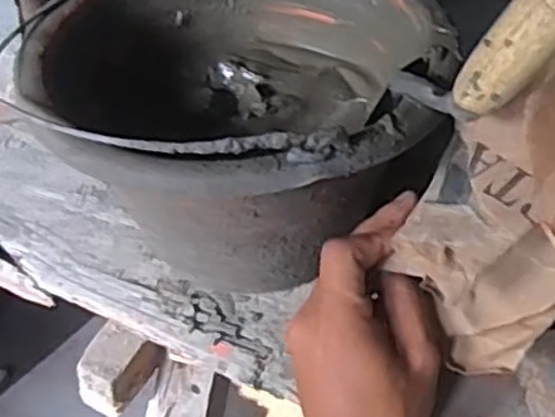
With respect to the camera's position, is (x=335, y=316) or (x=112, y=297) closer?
(x=335, y=316)

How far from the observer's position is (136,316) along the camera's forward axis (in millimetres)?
542

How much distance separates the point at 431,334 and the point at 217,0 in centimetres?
29.3

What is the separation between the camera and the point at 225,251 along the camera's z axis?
484 mm

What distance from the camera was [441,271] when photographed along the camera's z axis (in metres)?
0.398

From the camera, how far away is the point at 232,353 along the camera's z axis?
0.518 meters

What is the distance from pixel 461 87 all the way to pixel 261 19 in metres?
0.233

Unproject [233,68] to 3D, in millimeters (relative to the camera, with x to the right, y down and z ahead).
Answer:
(-31, -99, 558)

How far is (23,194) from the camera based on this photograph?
0.617m

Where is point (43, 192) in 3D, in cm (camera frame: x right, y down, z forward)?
(-18.2, -1.3, 61.9)

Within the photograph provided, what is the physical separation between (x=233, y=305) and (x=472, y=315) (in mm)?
174

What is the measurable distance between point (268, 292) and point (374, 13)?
0.207 m

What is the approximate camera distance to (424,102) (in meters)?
0.420

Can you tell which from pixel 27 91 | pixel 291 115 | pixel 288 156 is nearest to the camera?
pixel 288 156

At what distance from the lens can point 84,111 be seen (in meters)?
0.548

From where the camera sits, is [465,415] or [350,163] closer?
[350,163]

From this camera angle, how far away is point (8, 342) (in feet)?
6.387

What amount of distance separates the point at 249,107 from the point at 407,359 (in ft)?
0.693

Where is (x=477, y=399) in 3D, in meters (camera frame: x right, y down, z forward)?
(0.124, 0.119, 0.483)

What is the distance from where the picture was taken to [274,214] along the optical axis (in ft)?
1.502

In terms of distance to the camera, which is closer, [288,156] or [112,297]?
[288,156]

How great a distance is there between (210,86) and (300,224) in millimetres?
137

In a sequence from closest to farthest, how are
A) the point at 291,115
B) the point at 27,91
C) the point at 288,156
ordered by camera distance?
the point at 288,156, the point at 27,91, the point at 291,115
